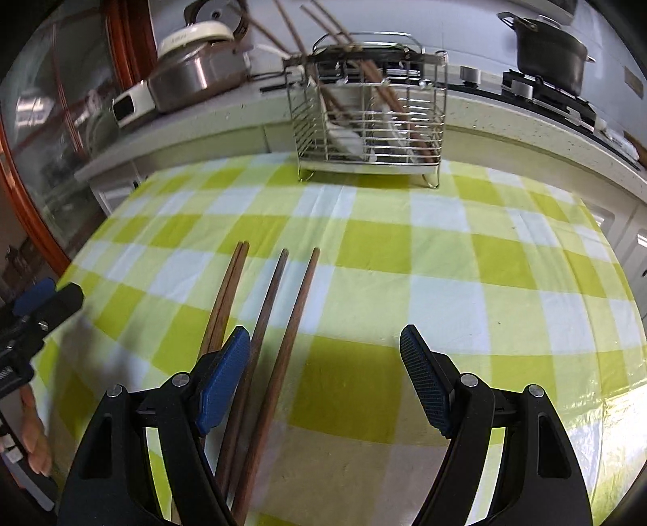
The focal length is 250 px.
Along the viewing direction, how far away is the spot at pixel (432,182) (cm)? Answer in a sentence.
The range from the camera to the spot at pixel (432,182) is 25 cm.
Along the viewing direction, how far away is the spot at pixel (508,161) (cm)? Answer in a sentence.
The range from the camera to the spot at pixel (508,161) is 26 cm.
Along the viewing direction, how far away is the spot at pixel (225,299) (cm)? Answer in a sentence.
The range from the camera to the spot at pixel (225,299) is 18 cm.
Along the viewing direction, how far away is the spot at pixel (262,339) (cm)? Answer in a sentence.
The range from the camera to the spot at pixel (262,339) is 15 cm.
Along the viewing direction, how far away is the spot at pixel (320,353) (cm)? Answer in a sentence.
The range from the camera to the spot at pixel (320,353) is 14 cm.
